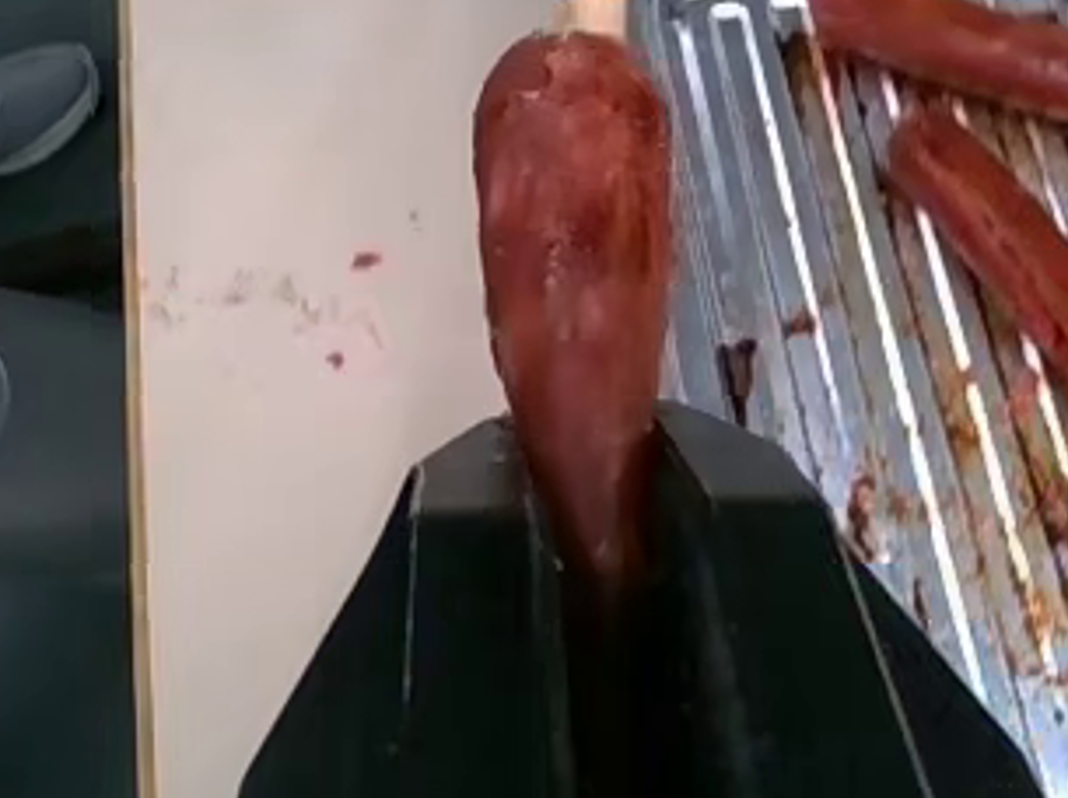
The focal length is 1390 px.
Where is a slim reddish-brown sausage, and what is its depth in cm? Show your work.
Pixel: (576, 131)
Edge pixels: (487, 316), (662, 310)
Size in pixels = sqrt((662 - 487)^2 + (316 - 310)^2) = 175 px
Physical size ≈ 1.2 cm
Distance from the camera = focal length * physical size / size in pixels = 1390 * 1.2 / 175 = 9.5 cm
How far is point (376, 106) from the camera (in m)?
0.297
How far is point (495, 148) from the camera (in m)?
0.095
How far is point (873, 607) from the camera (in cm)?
7.0
